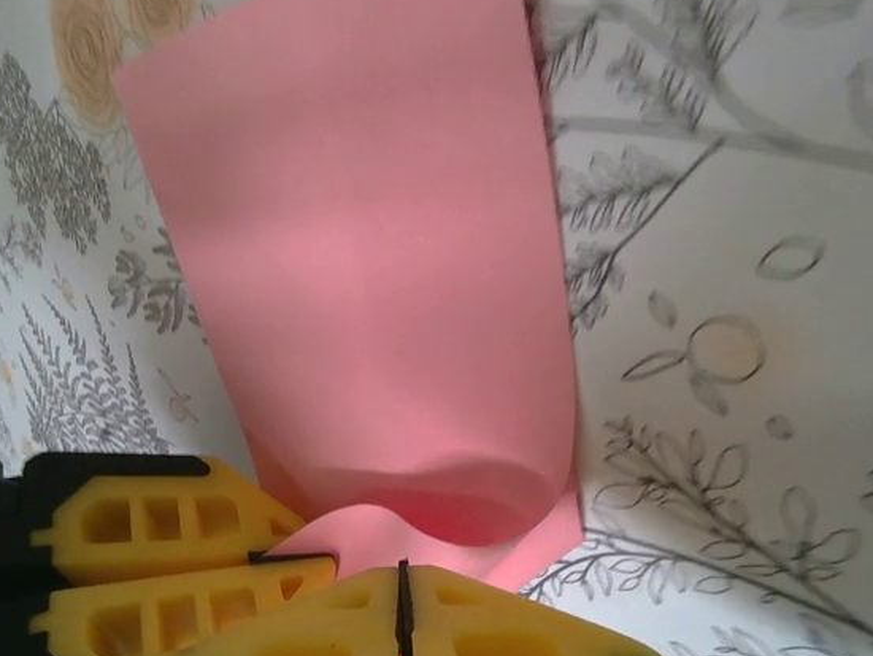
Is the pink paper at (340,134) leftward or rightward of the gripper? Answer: left
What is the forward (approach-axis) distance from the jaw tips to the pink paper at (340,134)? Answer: 1.8 in
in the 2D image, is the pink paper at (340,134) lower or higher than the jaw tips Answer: higher
